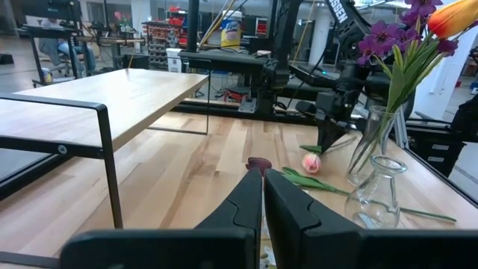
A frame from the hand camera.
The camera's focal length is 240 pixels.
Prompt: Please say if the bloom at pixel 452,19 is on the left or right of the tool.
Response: right

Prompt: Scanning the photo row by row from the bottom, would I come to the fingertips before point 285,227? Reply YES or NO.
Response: NO

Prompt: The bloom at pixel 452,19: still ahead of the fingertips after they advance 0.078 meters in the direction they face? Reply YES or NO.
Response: YES

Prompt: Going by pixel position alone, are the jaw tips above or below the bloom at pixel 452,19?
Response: below

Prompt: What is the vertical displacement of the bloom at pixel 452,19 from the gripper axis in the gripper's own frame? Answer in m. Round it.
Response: 0.09 meters up

